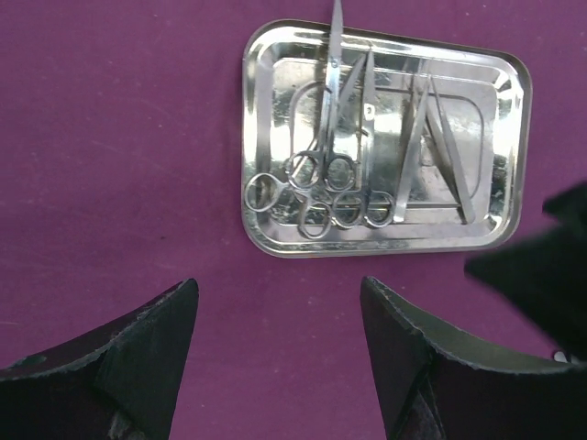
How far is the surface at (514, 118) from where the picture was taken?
31.0 centimetres.

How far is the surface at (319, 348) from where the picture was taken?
28.4 centimetres.

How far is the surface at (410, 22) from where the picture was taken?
27.8 centimetres.

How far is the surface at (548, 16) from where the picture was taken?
31.4 centimetres.

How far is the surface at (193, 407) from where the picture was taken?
26.1 centimetres.

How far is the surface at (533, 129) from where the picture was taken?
32.3 centimetres.

